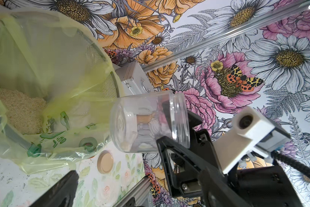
| lateral move to align with the bag at x=22, y=113 | 306 mm left |
| range to the bag at x=22, y=113 | 325 mm |
